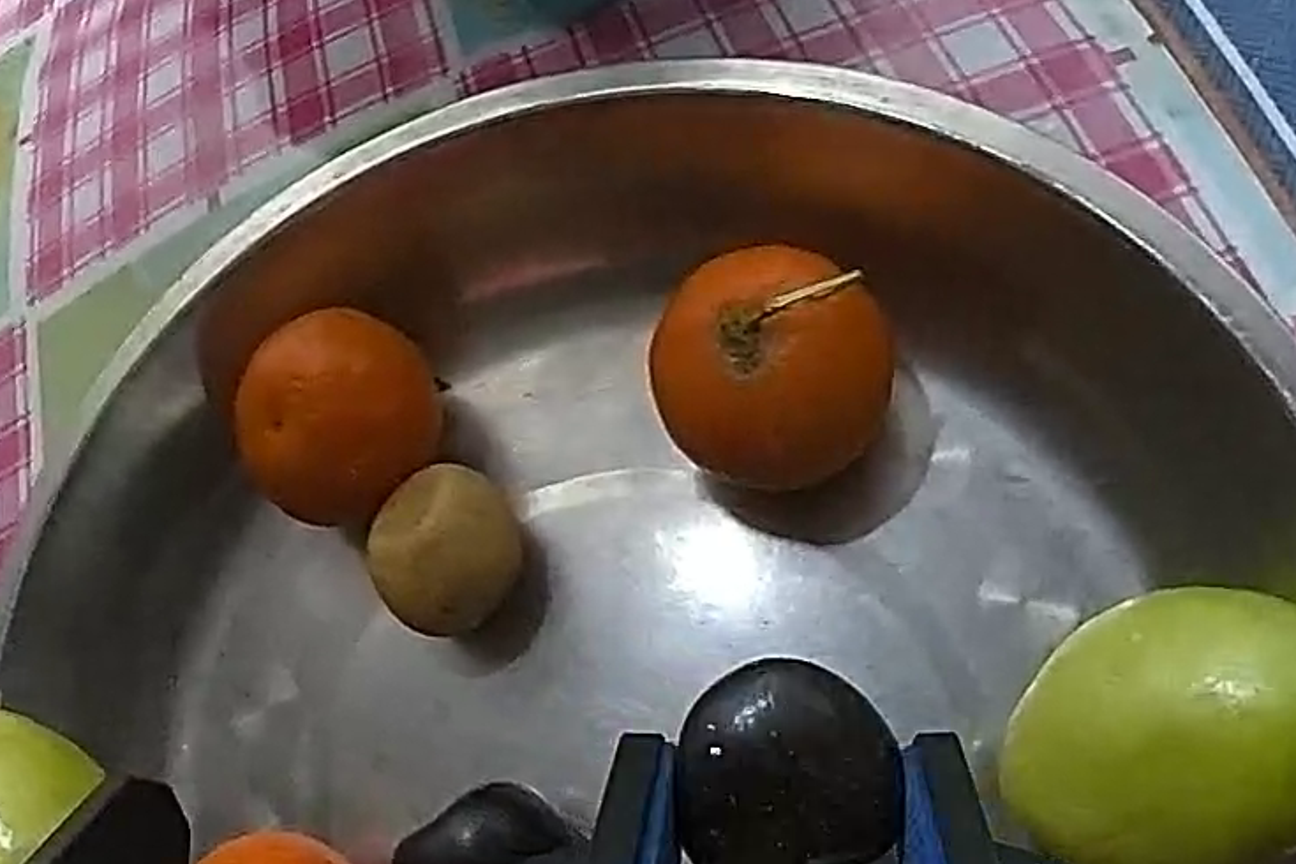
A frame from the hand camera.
The dark round fruit at (792, 796) doesn't move. Which direction in the frame, up or down, does the bowl at (1018, 379) have to travel to reach it? down
The brown kiwi-like fruit at (443, 549) doesn't move. Which way, right or left, does the dark round fruit at (792, 796) need to travel in the image to reach it? left
To get to the bowl at (1018, 379) in this view, which way must the dark round fruit at (792, 796) slide, left or right? right
To be at the bowl at (1018, 379), must the dark round fruit at (792, 796) go farther from the camera or closer to it? farther
If the gripper fingers can only open to 4.3 cm, is the brown kiwi-like fruit at (443, 549) too wide to fit between them? no
To bring the bowl at (1018, 379) over to the brown kiwi-like fruit at (443, 549), does the robot need to move it down or up in the image? down
